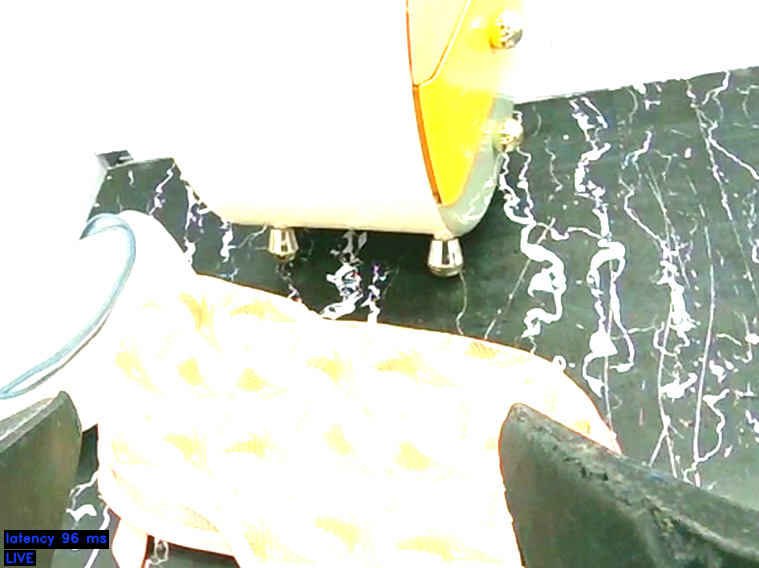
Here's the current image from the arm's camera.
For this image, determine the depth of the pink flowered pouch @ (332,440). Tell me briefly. Approximately 40.1 centimeters.
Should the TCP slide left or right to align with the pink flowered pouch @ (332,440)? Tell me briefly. Going by the photo, right.
